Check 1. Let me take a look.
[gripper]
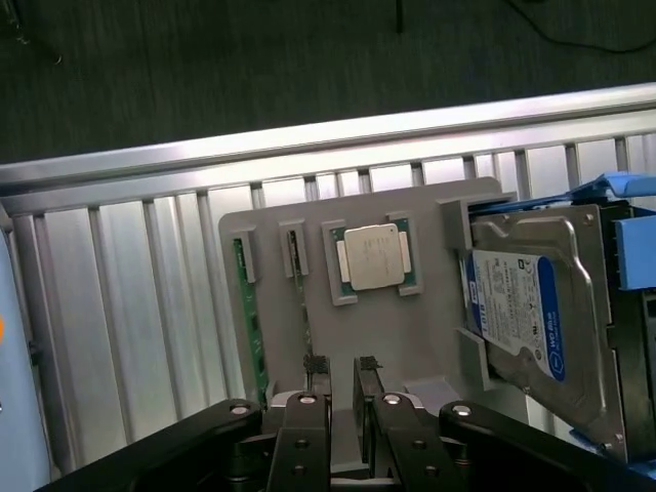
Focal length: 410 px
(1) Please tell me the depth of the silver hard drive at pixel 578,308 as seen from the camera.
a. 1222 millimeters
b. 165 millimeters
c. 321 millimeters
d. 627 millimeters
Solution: b
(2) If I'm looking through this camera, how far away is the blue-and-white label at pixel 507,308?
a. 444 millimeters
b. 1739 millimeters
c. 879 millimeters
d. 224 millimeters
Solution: d
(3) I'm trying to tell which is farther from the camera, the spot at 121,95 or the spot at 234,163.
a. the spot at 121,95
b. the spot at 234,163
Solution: a
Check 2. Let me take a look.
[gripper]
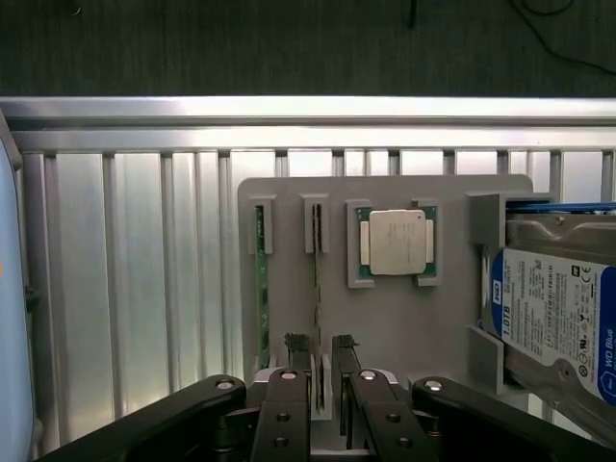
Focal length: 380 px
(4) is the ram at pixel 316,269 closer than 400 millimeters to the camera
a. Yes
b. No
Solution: a
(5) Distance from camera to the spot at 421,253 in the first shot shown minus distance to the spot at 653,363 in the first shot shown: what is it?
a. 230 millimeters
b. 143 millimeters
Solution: b
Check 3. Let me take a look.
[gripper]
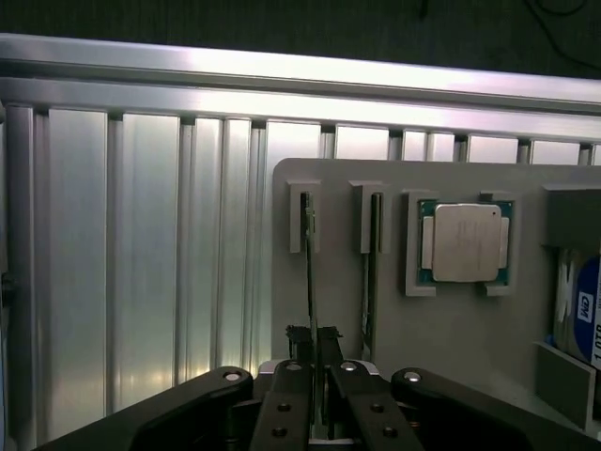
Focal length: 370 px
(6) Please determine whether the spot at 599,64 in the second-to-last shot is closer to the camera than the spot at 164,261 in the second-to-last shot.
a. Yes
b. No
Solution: b
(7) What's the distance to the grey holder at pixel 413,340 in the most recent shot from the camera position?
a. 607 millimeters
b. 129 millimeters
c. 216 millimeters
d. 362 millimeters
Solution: c
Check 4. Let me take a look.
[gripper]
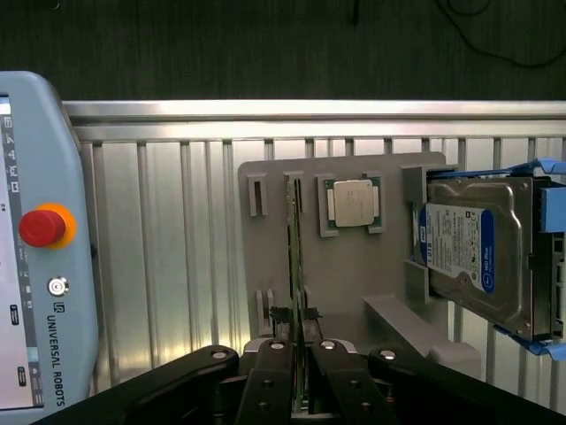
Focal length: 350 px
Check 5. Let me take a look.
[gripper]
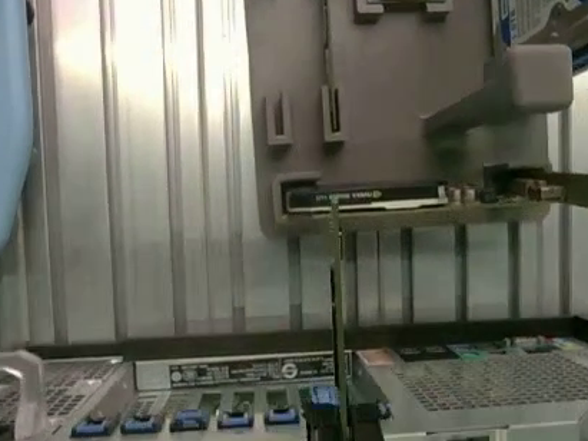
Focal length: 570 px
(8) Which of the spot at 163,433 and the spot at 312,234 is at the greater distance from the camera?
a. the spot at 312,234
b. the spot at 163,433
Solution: a
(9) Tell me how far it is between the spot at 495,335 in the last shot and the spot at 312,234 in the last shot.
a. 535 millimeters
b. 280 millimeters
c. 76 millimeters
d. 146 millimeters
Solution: d
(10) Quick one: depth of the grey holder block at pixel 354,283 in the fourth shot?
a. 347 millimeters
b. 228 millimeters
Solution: a
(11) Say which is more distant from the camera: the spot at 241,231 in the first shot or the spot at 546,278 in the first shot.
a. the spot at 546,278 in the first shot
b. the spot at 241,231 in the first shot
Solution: b
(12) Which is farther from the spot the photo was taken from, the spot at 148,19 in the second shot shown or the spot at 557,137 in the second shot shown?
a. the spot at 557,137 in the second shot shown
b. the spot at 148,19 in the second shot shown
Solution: b
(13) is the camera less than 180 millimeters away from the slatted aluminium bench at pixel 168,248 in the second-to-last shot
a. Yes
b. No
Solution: b
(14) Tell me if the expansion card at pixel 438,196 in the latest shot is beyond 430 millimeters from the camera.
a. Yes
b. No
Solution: b
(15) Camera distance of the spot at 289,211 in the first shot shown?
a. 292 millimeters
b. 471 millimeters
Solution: a
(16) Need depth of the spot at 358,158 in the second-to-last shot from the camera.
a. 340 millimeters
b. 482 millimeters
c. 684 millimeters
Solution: a
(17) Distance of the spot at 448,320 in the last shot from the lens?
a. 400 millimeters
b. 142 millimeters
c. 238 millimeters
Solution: a
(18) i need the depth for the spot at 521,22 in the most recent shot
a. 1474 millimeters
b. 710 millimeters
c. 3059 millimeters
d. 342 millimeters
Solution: d
